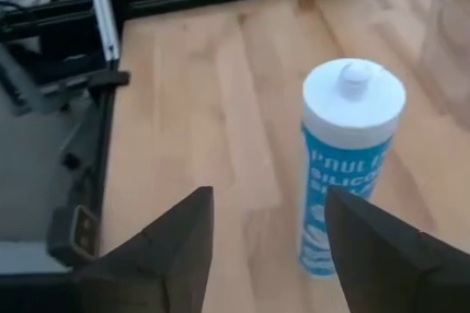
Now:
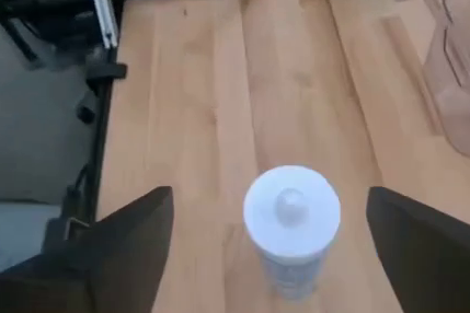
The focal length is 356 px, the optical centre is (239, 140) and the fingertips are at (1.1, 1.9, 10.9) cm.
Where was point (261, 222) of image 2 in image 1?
[323, 99]
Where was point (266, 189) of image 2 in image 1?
[325, 72]
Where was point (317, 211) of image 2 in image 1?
[380, 87]
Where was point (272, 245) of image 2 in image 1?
[337, 117]
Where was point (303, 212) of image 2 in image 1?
[365, 88]
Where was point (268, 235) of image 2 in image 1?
[332, 110]
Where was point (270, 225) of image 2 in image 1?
[332, 101]
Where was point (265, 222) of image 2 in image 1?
[327, 99]
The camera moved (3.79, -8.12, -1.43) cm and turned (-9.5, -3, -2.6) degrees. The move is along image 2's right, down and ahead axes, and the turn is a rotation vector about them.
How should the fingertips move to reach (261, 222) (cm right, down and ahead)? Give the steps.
In image 1: (323, 99)
Lens distortion: small
With the camera's turn undone = (323, 99) rotated by (9.5, 3, 2.6) degrees = (349, 41)
Parallax in y = 41 - 222 = -181 px
Pixels from centre = 41 - 140 = -99 px
Depth = (focal length * move down - pixels from centre * move ahead) / parallax = (356 * (-8.12) - (-99) * (-1.43)) / (-181) = (-2890.72 - 141.57) / (-181) = -3032.29 / (-181) = 16.8 cm
Right of the camera = (x - centre x) * depth / focal length = (261 - 239) * 16.8 / 356 = 1.0 cm
Down from the camera = (y - centre y) * depth / focal length = (222 - 140) * 16.8 / 356 = 3.9 cm
From the fingertips = (right, down, depth) - fingertips = (1.0, 3.9, 16.8) - (1.1, 1.9, 10.9) = (-0.1, 2.0, 5.9) cm
Between the fingers? no
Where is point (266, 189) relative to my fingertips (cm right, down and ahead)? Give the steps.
In image 1: (325, 72)
Lens distortion: small
With the camera's turn undone = (325, 72) rotated by (9.5, 3, 2.6) degrees = (354, 11)
Parallax in y = 11 - 189 = -178 px
Pixels from centre = 11 - 140 = -129 px
Depth = (focal length * move down - pixels from centre * move ahead) / parallax = (356 * (-8.12) - (-129) * (-1.43)) / (-178) = (-2890.72 - 184.47) / (-178) = -3075.19 / (-178) = 17.3 cm
Right of the camera = (x - centre x) * depth / focal length = (266 - 239) * 17.3 / 356 = 1.3 cm
Down from the camera = (y - centre y) * depth / focal length = (189 - 140) * 17.3 / 356 = 2.4 cm
From the fingertips = (right, down, depth) - fingertips = (1.3, 2.4, 17.3) - (1.1, 1.9, 10.9) = (0.2, 0.5, 6.4) cm
Between the fingers? no
